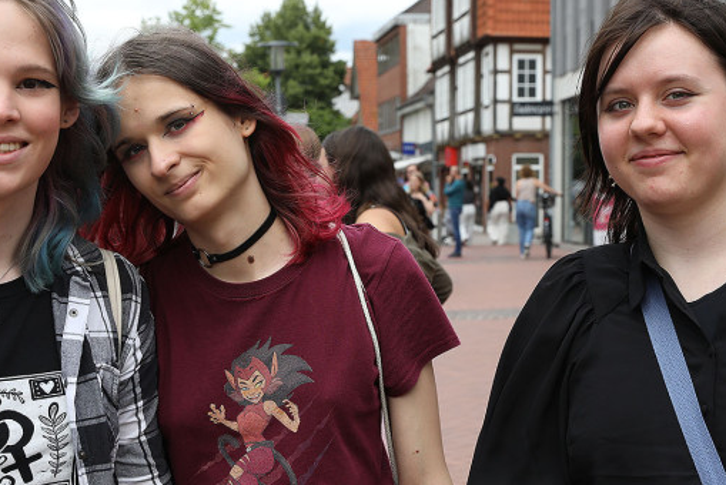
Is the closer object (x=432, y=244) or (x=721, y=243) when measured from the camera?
(x=721, y=243)

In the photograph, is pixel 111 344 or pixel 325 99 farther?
pixel 325 99

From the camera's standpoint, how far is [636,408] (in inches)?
77.7

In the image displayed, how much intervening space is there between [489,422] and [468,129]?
4190 cm

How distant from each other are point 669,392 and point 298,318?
0.77 metres

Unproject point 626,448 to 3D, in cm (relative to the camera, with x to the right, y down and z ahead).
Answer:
(47, 37, 197)

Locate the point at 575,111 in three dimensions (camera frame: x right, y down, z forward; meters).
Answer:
(0.46, -0.28, 2.37)

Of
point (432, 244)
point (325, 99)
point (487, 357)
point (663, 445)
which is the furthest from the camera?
point (325, 99)

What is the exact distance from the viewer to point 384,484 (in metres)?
2.33

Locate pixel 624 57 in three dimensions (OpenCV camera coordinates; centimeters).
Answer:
(50, -35, 211)

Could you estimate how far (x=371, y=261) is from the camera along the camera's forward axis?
2.41 metres

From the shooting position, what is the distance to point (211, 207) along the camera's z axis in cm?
230

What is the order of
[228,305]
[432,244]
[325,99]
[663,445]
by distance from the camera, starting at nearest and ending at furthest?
1. [663,445]
2. [228,305]
3. [432,244]
4. [325,99]

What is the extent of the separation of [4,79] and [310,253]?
0.74 meters

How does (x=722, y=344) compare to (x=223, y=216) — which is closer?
(x=722, y=344)

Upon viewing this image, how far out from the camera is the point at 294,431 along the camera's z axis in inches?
87.8

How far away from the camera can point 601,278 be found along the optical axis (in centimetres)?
215

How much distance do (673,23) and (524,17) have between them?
3859 centimetres

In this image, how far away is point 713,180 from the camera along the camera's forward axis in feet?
6.76

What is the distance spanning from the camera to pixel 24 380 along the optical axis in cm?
201

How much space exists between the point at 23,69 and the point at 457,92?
147 feet

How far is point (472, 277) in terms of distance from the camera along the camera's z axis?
63.9ft

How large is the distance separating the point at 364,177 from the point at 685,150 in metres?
3.40
